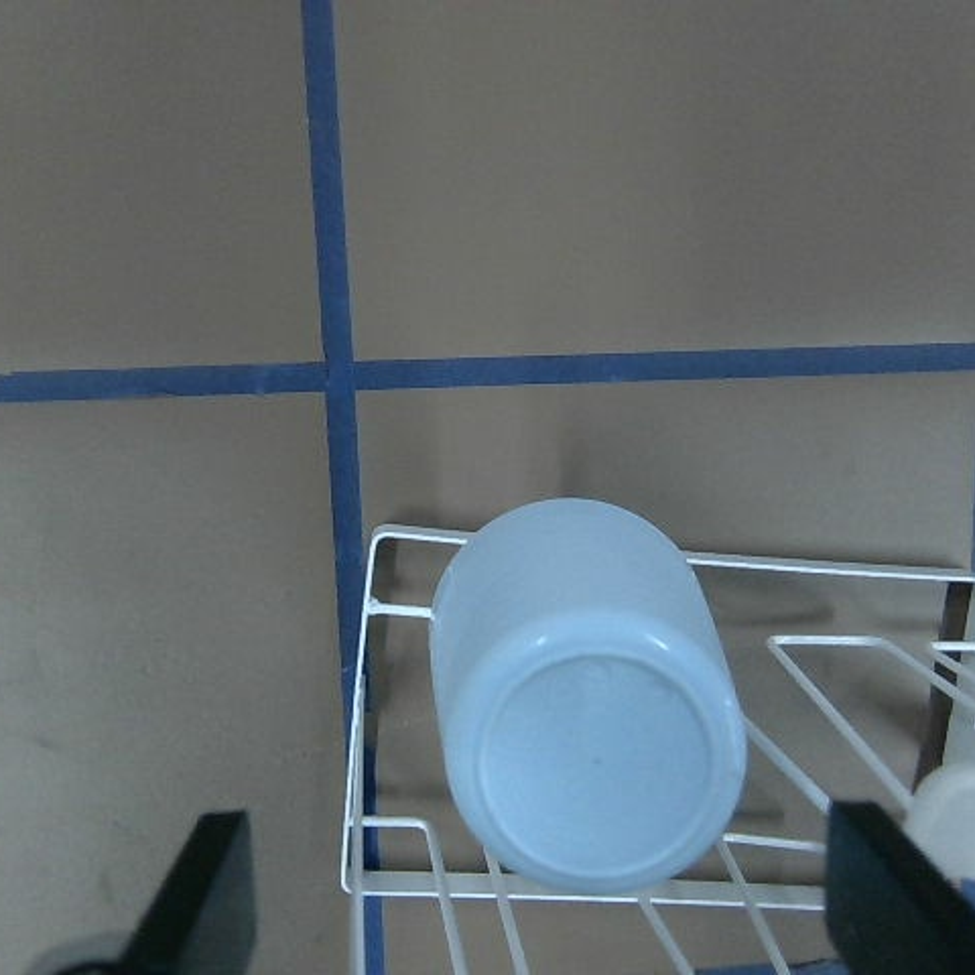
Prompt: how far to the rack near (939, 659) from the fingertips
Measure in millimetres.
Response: 238 millimetres

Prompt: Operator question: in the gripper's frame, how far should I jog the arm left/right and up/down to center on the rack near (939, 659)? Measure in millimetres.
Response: right by 158 millimetres, down by 23 millimetres

